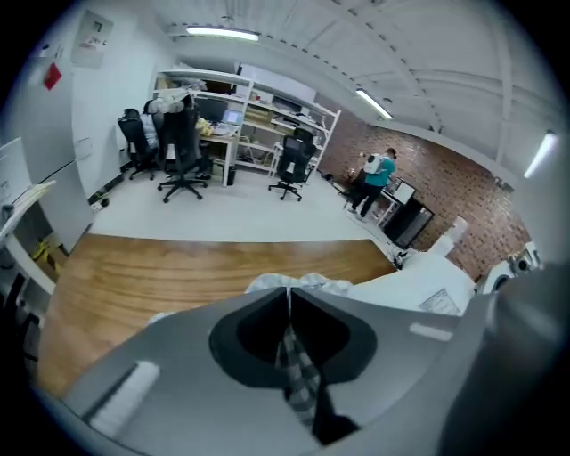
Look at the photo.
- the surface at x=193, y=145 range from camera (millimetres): 958
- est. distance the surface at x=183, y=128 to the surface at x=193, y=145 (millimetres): 180
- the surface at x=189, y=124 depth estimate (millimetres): 797
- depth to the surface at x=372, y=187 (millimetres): 2068
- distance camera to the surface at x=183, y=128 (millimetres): 796
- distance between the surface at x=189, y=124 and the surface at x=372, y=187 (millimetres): 2631
